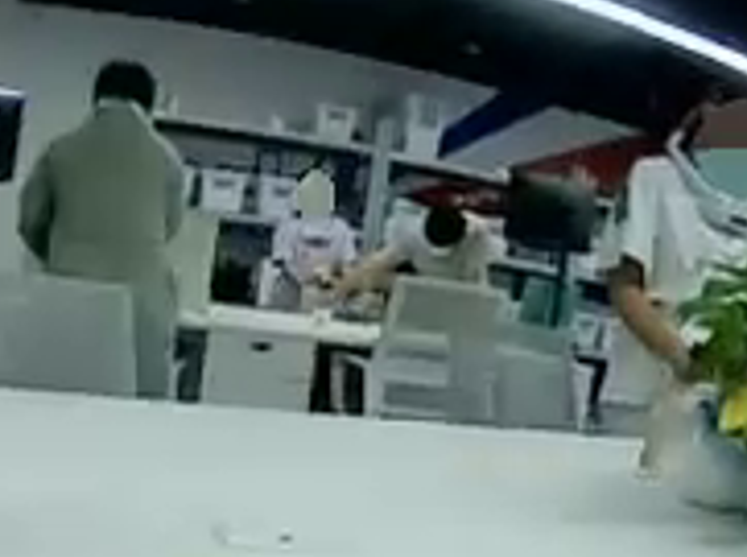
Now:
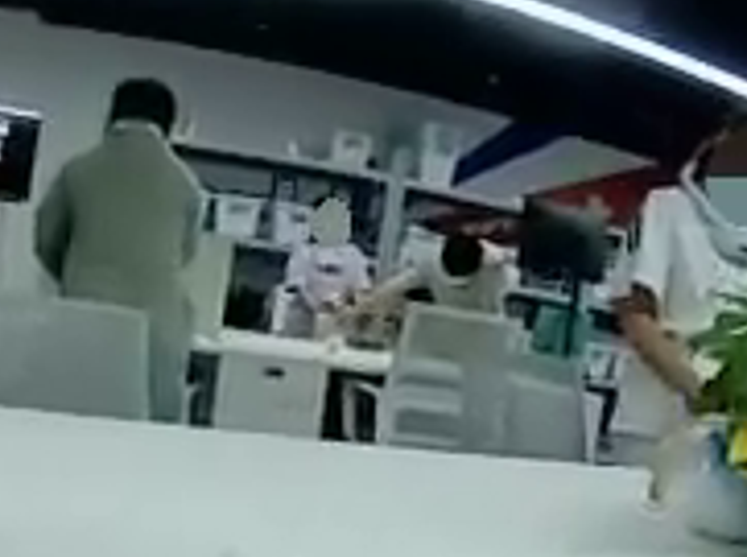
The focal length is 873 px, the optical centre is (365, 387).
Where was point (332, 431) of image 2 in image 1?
[320, 404]
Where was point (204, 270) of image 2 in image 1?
[188, 245]
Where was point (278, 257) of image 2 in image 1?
[263, 231]
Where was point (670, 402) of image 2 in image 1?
[658, 371]
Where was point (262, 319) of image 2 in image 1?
[248, 293]
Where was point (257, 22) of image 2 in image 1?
out of view
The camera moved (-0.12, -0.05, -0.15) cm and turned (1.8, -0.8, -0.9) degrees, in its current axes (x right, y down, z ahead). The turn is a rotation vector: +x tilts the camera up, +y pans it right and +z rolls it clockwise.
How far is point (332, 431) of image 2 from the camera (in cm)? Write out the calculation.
Same point in image 1: (320, 404)
Lens distortion: small
With the camera's turn undone = (320, 404) rotated by (-1.8, 0.8, 0.9) degrees = (332, 431)
Parallax in x = 332 - 332 = 0 px, too small to triangulate
Depth by eye: about 340.1 cm
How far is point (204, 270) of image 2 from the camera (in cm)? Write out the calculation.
Same point in image 1: (188, 245)
Lens distortion: small
With the camera's turn undone = (188, 245) rotated by (-1.8, 0.8, 0.9) degrees = (203, 271)
Parallax in x = 203 - 204 = -1 px, too small to triangulate
Depth by eye: about 326.4 cm
